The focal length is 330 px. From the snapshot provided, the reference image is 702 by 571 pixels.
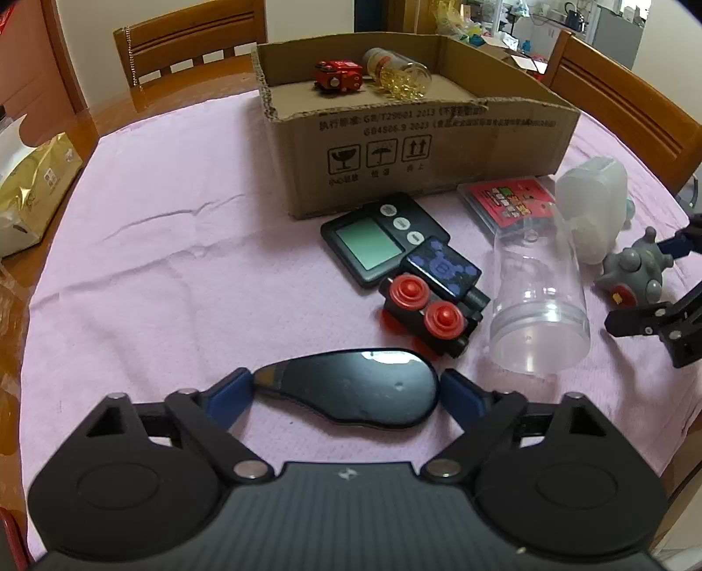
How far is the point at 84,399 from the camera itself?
0.454 ft

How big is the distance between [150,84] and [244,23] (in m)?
0.324

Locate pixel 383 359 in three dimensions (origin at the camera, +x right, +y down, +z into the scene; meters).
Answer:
(0.016, 0.028, 0.138)

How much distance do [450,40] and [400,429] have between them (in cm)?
43.9

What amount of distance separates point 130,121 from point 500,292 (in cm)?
48.1

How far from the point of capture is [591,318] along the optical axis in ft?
0.564

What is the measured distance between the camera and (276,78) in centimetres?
32.0

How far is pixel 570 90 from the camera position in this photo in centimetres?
44.4

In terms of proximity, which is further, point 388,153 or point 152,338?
point 388,153

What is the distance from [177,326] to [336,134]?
0.139 metres

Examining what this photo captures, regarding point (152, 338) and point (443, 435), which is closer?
point (443, 435)

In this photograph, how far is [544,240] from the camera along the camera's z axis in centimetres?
15.0

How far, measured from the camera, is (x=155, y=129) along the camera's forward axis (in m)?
0.303

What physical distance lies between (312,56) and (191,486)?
413 millimetres

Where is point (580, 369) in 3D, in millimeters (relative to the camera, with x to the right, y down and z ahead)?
(138, 44, 154)

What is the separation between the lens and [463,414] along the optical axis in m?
0.112

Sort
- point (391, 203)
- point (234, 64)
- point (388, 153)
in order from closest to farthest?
point (388, 153) < point (391, 203) < point (234, 64)

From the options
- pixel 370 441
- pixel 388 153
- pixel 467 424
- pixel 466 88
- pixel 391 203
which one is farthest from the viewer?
pixel 466 88

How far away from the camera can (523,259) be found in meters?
0.148

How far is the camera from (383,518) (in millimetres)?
46

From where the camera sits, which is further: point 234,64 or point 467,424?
point 234,64

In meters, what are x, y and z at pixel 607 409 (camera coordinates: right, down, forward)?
(0.153, 0.067, 0.138)

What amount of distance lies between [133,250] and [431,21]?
4029mm
